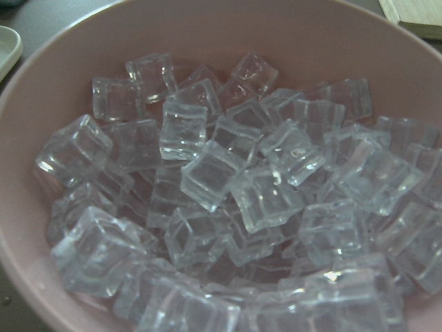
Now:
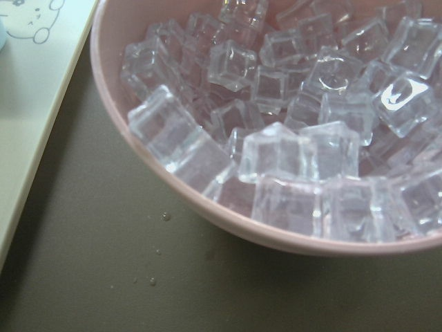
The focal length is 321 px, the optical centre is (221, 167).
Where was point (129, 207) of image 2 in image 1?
out of view
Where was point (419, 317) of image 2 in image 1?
out of view
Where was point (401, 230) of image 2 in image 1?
out of view
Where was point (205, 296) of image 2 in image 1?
out of view
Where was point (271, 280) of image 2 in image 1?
out of view
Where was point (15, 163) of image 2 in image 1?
out of view
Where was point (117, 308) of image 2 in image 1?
out of view
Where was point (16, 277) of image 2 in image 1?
out of view
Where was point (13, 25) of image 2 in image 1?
out of view
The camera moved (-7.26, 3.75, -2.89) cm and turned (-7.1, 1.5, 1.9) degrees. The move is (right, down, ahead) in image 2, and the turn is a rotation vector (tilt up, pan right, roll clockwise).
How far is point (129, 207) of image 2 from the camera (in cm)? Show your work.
Match in image 1: out of view, so can't triangulate
Depth by eye ≈ 20.1 cm
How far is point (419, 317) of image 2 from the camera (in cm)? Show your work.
Match in image 1: out of view, so can't triangulate
Depth by eye ≈ 17.7 cm
